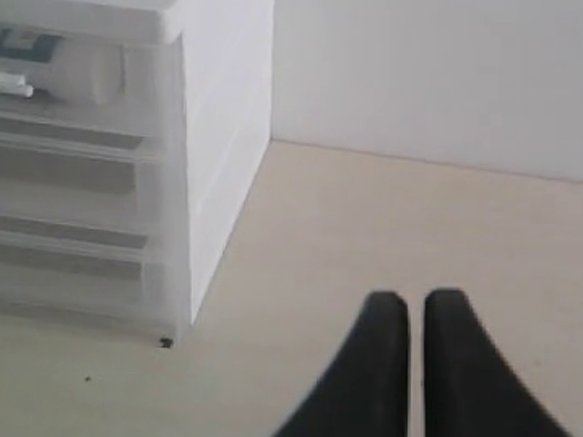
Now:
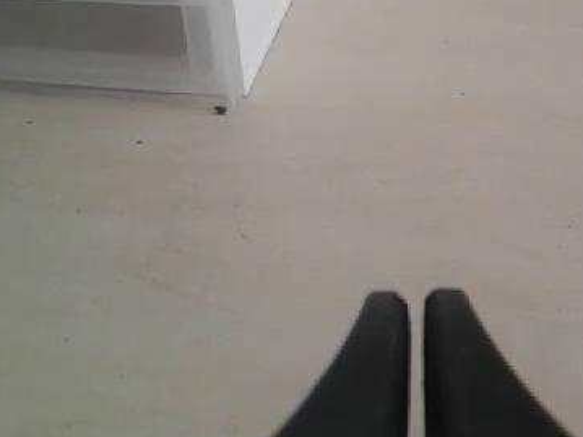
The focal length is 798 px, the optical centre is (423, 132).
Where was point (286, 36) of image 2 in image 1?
[235, 249]
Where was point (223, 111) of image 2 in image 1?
[169, 344]
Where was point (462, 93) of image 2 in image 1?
hidden
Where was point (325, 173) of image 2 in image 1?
[258, 425]
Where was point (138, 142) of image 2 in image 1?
[87, 378]
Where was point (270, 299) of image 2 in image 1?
out of view
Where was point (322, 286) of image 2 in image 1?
out of view
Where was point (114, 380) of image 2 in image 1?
out of view
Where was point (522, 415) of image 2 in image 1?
on the gripper
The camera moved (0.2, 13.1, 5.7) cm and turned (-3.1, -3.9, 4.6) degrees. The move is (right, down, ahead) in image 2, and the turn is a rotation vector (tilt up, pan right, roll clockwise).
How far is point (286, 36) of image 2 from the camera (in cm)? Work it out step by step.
In image 1: (235, 249)
Lens distortion: small
Corrected for the turn = (235, 249) rotated by (3.1, 3.9, -4.6) degrees = (301, 216)
Parallax in y = 216 − 36 = 180 px
Pixels from centre = 216 − 132 = 84 px
Depth = (focal length × move down − pixels from centre × move ahead) / parallax = (798 × 13.1 − 84 × 5.7) / 180 = (10453.8 − 478.8) / 180 = 9975 / 180 = 55.4 cm
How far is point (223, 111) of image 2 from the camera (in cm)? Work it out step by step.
In image 1: (169, 344)
Lens distortion: small
Corrected for the turn = (169, 344) rotated by (3.1, 3.9, -4.6) degrees = (246, 312)
Parallax in y = 312 − 111 = 201 px
Pixels from centre = 312 − 132 = 180 px
Depth = (focal length × move down − pixels from centre × move ahead) / parallax = (798 × 13.1 − 180 × 5.7) / 201 = (10453.8 − 1026) / 201 = 9427.8 / 201 = 46.9 cm
